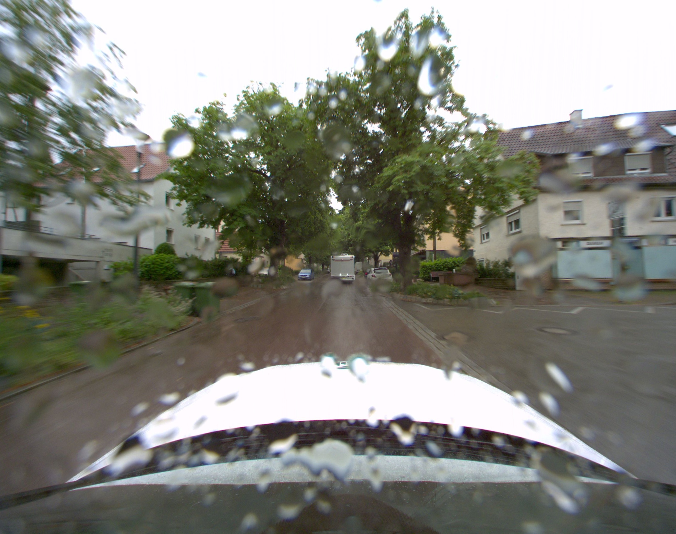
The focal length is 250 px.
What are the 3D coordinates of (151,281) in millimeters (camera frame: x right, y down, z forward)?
(-10009, 840, 13206)

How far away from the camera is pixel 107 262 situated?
45.7ft

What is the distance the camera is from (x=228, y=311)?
368 inches

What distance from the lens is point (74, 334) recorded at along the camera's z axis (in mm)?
4579

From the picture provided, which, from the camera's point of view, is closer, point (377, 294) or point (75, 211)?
point (377, 294)

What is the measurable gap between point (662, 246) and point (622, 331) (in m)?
12.4

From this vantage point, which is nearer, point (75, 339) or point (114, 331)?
point (75, 339)

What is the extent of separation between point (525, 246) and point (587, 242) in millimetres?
2689

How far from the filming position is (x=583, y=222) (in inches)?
528

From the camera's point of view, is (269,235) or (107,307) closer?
(107,307)

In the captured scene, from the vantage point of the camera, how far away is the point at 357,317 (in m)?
7.48

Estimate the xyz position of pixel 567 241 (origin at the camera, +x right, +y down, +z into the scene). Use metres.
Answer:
(11.66, -1.25, 13.13)

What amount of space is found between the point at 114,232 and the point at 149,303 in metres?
14.5

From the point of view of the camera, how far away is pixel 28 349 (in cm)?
367

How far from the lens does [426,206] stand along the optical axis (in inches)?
448

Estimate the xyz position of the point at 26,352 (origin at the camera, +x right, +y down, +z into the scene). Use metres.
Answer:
(-4.49, 1.22, 3.58)

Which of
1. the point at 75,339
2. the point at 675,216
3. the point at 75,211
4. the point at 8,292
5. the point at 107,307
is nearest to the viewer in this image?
the point at 75,339

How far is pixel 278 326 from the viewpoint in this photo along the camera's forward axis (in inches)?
264

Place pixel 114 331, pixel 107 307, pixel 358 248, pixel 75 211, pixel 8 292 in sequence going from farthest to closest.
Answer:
pixel 358 248 → pixel 75 211 → pixel 8 292 → pixel 107 307 → pixel 114 331

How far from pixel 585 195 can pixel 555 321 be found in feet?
37.6

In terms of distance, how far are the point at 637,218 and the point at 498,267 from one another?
676 cm

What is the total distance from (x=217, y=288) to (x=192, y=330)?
2.33 m

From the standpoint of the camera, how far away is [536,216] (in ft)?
46.2
